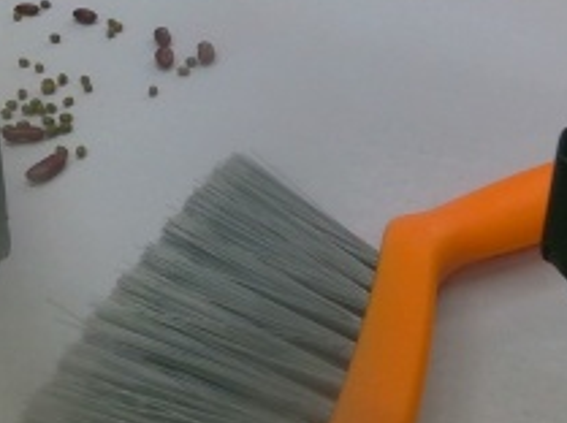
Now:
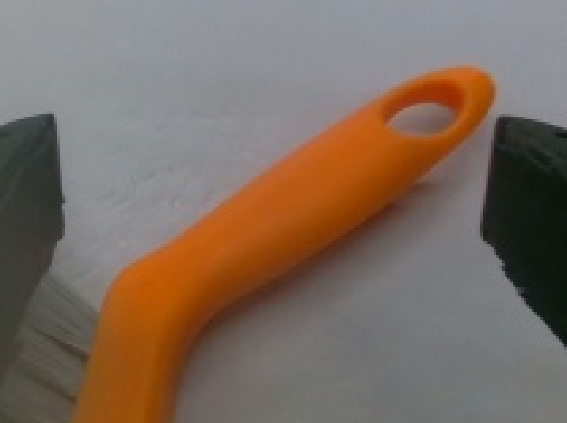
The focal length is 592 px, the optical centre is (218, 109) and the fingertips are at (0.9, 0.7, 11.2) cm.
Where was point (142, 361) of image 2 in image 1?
[413, 277]
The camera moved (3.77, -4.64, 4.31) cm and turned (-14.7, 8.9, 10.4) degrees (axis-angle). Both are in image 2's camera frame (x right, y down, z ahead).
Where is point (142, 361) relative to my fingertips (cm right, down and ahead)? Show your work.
Same point in image 1: (413, 277)
Lens distortion: small
Without the rotation = (413, 277) rotated by (14.7, -8.9, -10.4) degrees = (323, 91)
Disparity in y = 91 − 361 = -270 px
Pixels from centre = 91 − 109 = -18 px
Depth = (focal length × move down − pixels from centre × move ahead) / disparity = (592 × (-4.64) − (-18) × 4.31) / (-270) = (-2746.88 − (-77.58)) / (-270) = -2669.3 / (-270) = 9.9 cm
Right of the camera = (x − centre x) × depth / focal length = (142 − 218) × 9.9 / 592 = -1.3 cm
Down from the camera = (y − centre y) × depth / focal length = (361 − 109) × 9.9 / 592 = 4.2 cm
From the fingertips = (right, down, depth) − fingertips = (-1.3, 4.2, 9.9) − (0.9, 0.7, 11.2) = (-2.2, 3.5, -1.3) cm
Is that point where the fingertips would close? no
